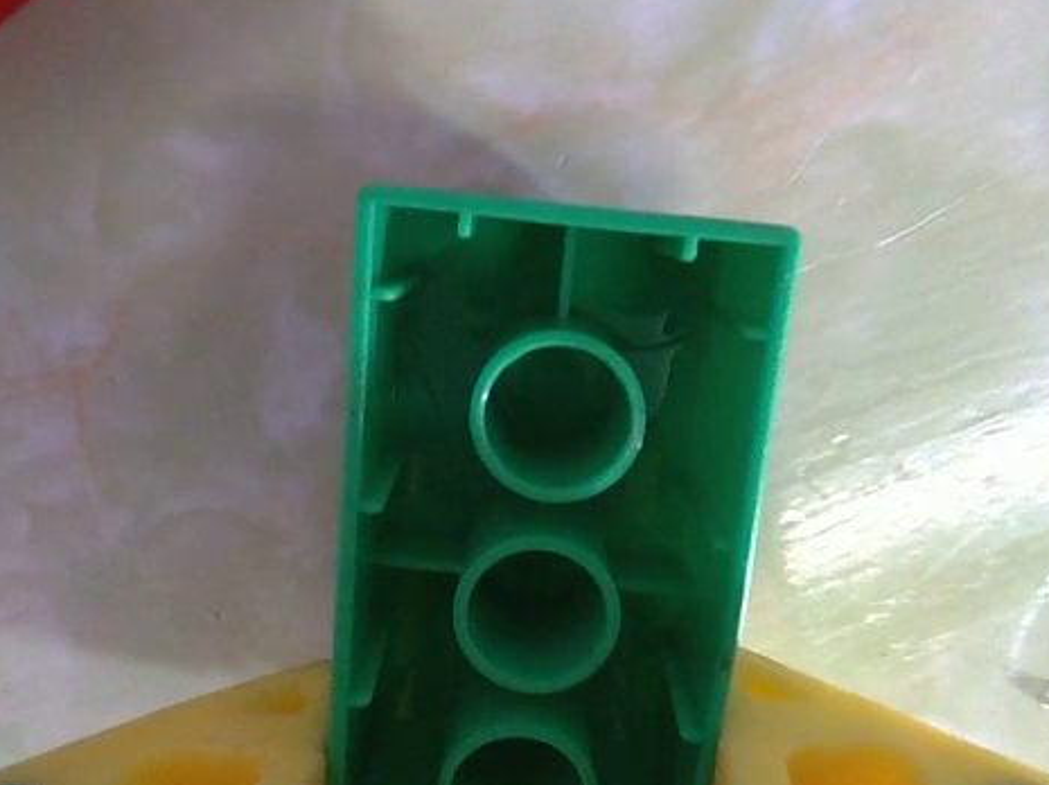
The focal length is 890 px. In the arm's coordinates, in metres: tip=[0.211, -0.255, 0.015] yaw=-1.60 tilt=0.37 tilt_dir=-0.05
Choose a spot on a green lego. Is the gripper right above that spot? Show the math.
Green lego: at (547, 456)
Going straight down, the gripper lands at: (508, 644)
Error right in the image: about 0.003 m
Error up in the image: about 0.024 m
Image right, in the arm's axes = (cos(yaw), sin(yaw)) = (cos(-1.60), sin(-1.60)) = (-0.029, -1.000)
Image up, in the arm's axes = (-sin(yaw), cos(yaw)) = (1.000, -0.029)
Move = error right * image right + error up * image up = 0.003 * (-0.029, -1.000) + 0.024 * (1.000, -0.029) = (0.024, -0.004) m
Goal = tip + move = (0.211, -0.255) + (0.024, -0.004) = (0.235, -0.259) m
Length of the move = sqrt(0.024^2 + (-0.004)^2) = 0.024 m
Lined up (within 0.02 m)? 0.024 >= 0.02, so no
